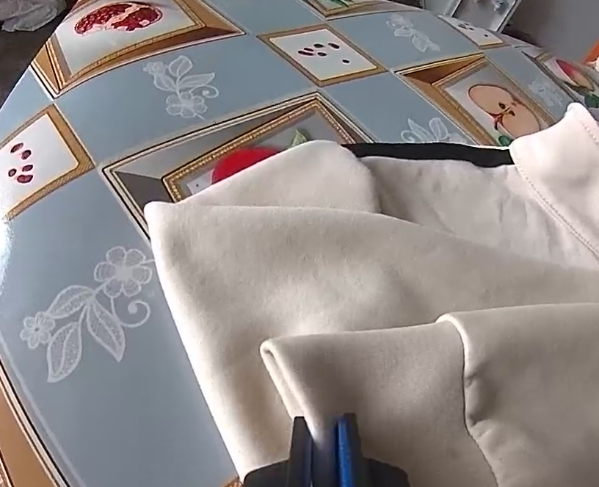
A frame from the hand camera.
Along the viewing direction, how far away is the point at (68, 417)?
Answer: 128 millimetres
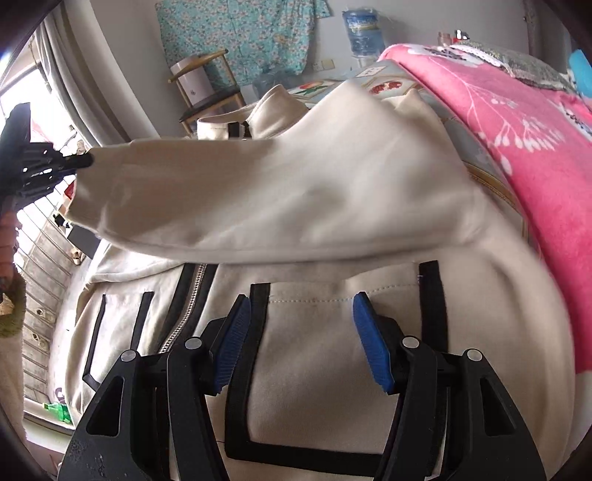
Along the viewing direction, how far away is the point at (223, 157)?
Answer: 185 millimetres
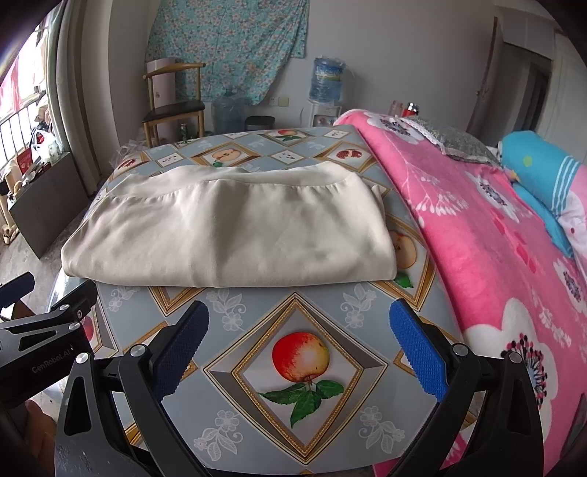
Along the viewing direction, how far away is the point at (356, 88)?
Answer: 1628 millimetres
